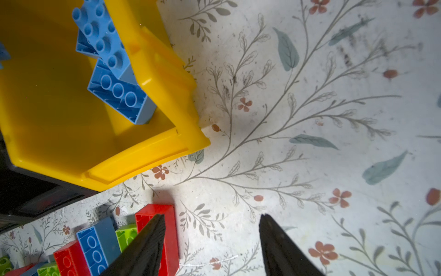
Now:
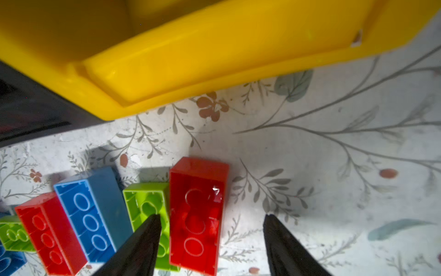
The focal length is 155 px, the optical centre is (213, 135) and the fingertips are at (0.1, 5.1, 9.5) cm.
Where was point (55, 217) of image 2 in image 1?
[76, 256]
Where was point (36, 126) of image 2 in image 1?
[68, 198]
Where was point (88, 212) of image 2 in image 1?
[95, 248]
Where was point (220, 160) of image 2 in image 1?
[170, 202]
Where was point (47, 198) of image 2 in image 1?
[72, 244]
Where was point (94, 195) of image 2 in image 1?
[98, 236]
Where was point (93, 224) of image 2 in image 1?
[98, 257]
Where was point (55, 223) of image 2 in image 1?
[76, 261]
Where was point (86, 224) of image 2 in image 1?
[94, 257]
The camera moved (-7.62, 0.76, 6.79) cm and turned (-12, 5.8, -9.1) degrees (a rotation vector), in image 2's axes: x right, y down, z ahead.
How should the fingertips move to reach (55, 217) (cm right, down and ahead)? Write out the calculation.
In image 1: (76, 256)
Lens distortion: small, but non-square pixels can throw off triangulation
Depth ≈ 12.2 cm
Right of the camera ≈ -12.5 cm
Down from the camera ≈ 6.1 cm
From the fingertips = (right, down, depth) - fingertips = (-12.5, 6.1, 12.2) - (0.1, 5.1, 9.5) = (-12.6, 1.0, 2.7) cm
Between the fingers? no
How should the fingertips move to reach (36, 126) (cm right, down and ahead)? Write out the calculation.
In image 1: (68, 198)
Lens distortion: small, but non-square pixels can throw off triangulation
Depth ≈ 8.5 cm
Right of the camera = (x - centre x) × depth / focal length = (36 - 213) × 8.5 / 155 = -9.7 cm
Down from the camera = (y - centre y) × depth / focal length = (126 - 135) × 8.5 / 155 = -0.5 cm
From the fingertips = (right, down, depth) - fingertips = (-9.7, -0.5, 8.5) - (0.1, 5.1, 9.5) = (-9.8, -5.6, -1.0) cm
Between the fingers? no
